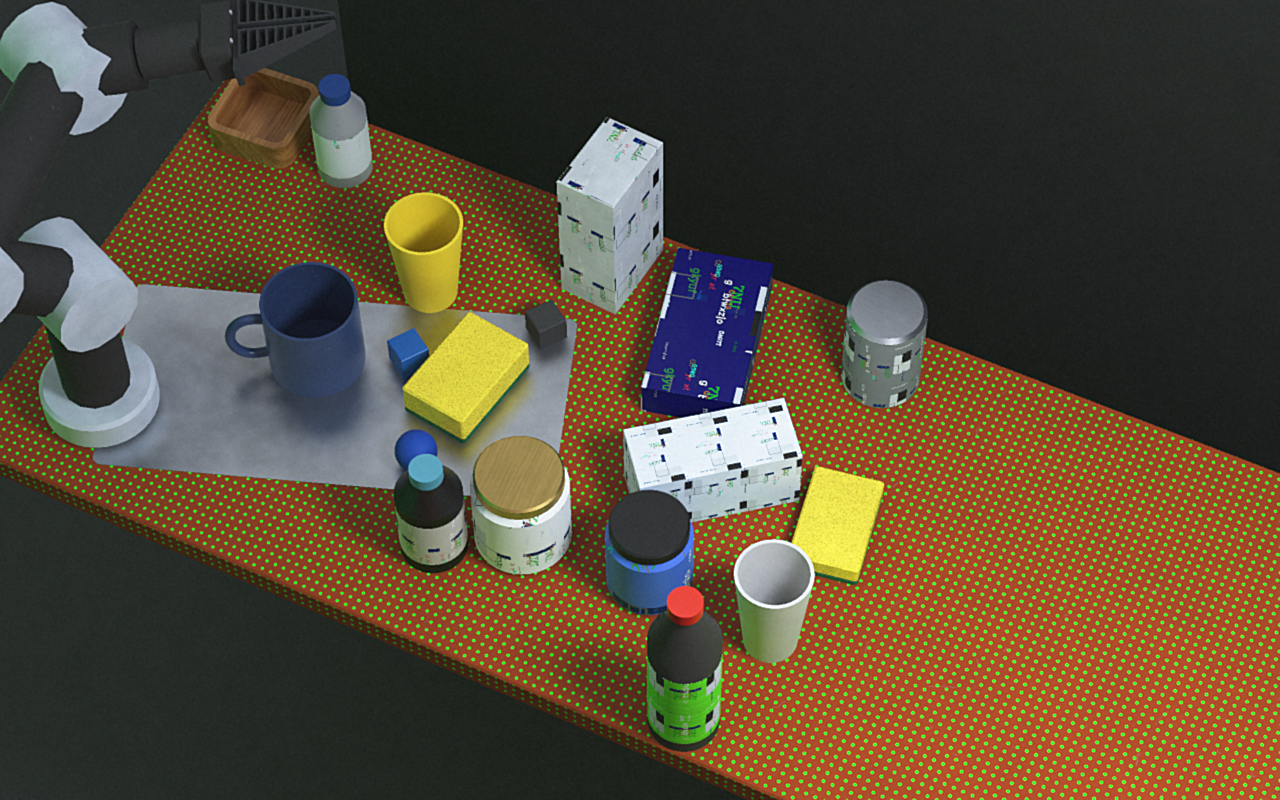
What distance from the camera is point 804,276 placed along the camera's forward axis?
324.8 centimetres

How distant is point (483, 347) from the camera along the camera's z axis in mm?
2793

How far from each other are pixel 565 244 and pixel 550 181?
52.4 centimetres

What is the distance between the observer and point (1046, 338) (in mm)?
3135

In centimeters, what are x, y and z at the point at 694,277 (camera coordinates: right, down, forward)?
(5.2, -11.6, 283.5)

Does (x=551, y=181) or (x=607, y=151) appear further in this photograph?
(x=551, y=181)

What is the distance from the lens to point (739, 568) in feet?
8.451

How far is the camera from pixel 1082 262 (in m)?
3.009

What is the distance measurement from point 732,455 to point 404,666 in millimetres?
1010

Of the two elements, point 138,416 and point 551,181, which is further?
point 551,181

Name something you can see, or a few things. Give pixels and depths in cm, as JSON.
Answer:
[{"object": "cup", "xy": [426, 249], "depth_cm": 286.6}, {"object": "sponge", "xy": [466, 377], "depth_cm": 277.4}]

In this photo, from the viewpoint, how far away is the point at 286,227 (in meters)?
2.924

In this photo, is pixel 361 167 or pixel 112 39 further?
pixel 361 167

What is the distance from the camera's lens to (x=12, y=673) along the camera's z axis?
140.86 inches

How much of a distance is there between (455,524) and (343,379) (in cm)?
22.9

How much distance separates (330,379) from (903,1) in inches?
25.54

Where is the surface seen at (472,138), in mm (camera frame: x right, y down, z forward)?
(-187, -292, 3335)

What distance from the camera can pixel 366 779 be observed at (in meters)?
3.495
